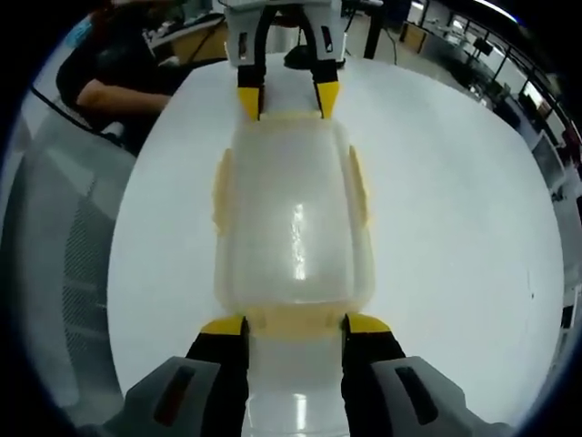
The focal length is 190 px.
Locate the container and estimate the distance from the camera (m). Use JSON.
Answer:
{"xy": [294, 218], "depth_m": 0.142}

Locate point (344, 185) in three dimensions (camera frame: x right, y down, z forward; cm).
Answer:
(4.1, -3.2, 15.3)

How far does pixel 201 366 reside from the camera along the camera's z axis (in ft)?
0.164

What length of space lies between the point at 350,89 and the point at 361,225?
20.2cm

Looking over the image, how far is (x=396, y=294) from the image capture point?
12.4 centimetres

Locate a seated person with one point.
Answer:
(109, 73)

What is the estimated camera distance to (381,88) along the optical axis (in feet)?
0.719

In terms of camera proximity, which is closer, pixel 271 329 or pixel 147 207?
pixel 271 329

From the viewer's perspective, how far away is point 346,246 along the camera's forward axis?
135 millimetres

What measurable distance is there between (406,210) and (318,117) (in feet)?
0.430

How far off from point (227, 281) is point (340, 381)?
0.368 feet

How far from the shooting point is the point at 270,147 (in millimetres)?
169

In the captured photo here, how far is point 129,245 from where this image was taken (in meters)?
0.139

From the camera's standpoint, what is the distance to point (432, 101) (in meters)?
0.222

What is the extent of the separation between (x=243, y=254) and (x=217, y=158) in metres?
0.099

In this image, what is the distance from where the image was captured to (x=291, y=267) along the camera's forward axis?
0.130 m

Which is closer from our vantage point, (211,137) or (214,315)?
(214,315)

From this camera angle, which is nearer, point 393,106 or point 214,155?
point 214,155

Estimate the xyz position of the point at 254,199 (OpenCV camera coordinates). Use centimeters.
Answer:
(-3.1, -1.9, 14.7)
